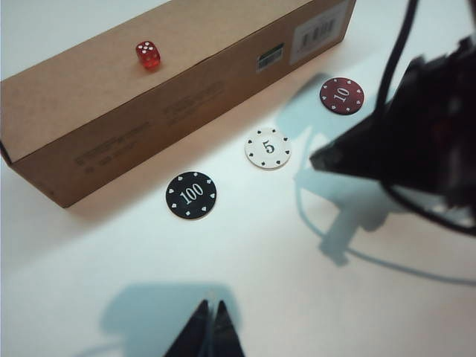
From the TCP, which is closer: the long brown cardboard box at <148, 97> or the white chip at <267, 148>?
the long brown cardboard box
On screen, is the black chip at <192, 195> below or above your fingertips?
above
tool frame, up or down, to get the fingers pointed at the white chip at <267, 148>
down
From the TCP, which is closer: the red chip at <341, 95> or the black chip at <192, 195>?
the black chip
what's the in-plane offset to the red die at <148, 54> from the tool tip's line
left: 54mm, up: 44mm
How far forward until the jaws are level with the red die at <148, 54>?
163mm
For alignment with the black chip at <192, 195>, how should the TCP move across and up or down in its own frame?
left: 32mm, down: 56mm
